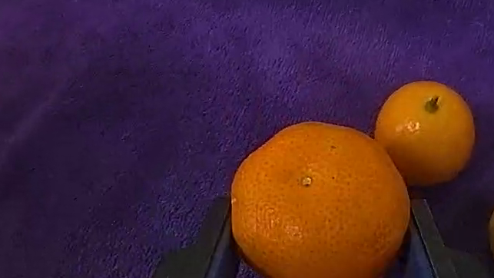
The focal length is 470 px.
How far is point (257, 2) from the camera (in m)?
0.192
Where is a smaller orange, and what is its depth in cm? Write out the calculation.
Location: (423, 124)
Opposite edges: (397, 89), (459, 172)
Size in the image = √((459 - 397)² + (172 - 89)²) = 104 px
True size ≈ 3.1 cm
Distance = focal length × true size / size in the image = 470 × 3.1 / 104 = 14.0 cm
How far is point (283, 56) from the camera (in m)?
0.179
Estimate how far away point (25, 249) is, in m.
0.130
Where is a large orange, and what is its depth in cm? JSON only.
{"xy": [320, 197], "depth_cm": 9.7}
